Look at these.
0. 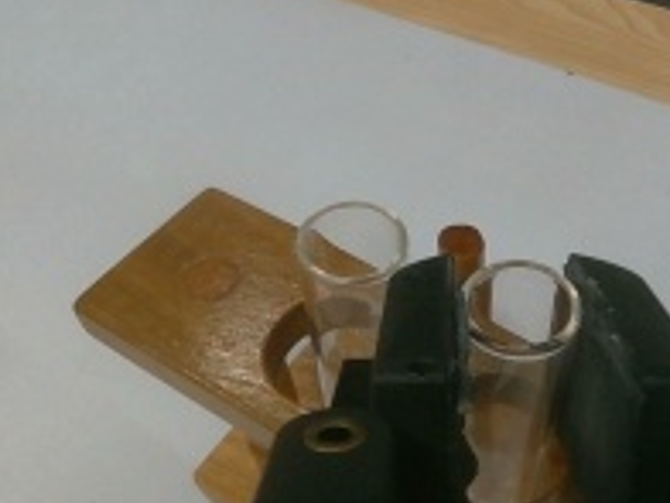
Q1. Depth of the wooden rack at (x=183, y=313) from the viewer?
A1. That's 12.9 centimetres.

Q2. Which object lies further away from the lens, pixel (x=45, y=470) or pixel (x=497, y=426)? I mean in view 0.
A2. Pixel (x=45, y=470) is farther.

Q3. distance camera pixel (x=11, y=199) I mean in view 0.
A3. I'd say 29.3 centimetres.

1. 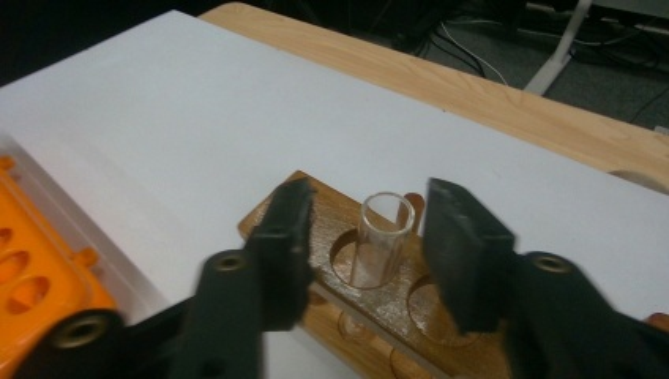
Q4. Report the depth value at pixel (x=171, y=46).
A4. Roughly 40.0 centimetres from the viewpoint.

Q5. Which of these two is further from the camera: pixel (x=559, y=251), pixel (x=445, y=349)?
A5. Pixel (x=559, y=251) is further.

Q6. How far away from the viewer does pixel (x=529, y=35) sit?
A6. Maybe 160.9 centimetres.

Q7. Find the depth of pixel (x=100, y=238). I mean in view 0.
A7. The depth is 27.3 centimetres.

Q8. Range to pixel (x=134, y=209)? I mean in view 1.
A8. Maybe 24.5 centimetres.

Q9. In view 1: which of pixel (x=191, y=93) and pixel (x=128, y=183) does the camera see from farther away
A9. That would be pixel (x=191, y=93).

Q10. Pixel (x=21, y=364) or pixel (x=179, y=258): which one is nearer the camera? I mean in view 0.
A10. Pixel (x=179, y=258), it seems.

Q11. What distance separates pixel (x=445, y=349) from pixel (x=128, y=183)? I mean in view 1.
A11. About 25.7 centimetres.

